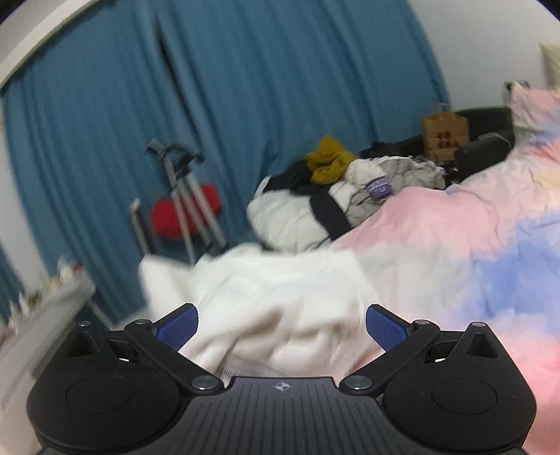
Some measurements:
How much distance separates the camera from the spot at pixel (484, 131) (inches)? approximately 47.4 inches
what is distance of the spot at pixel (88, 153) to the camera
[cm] approximately 130.1 centimeters
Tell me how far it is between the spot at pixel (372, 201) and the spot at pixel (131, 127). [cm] approximately 147.5 centimeters
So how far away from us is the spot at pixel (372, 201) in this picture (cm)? approximately 108.9 centimeters
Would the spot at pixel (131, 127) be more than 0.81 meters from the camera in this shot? yep
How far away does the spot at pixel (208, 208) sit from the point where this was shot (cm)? approximately 137.7 centimeters
